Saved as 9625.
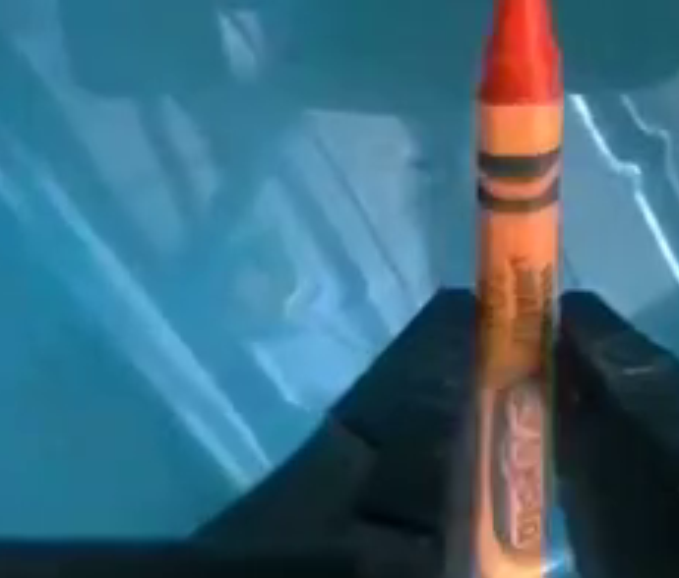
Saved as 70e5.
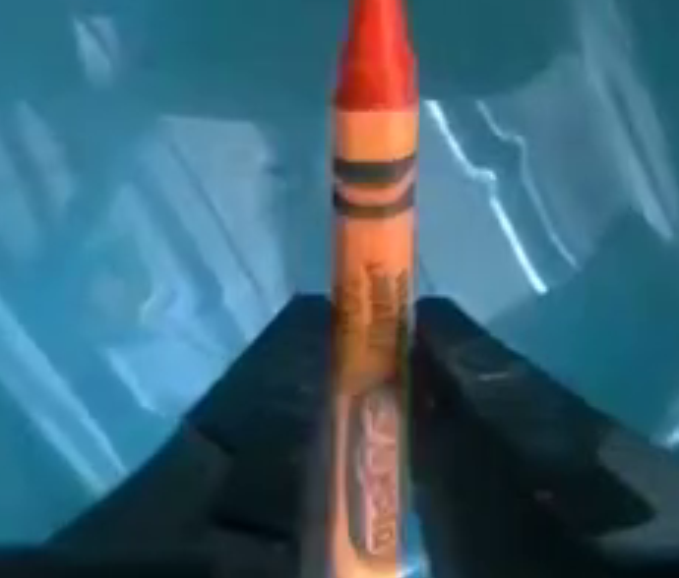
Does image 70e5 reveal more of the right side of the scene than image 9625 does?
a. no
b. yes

b

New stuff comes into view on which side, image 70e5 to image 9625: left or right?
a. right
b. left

b

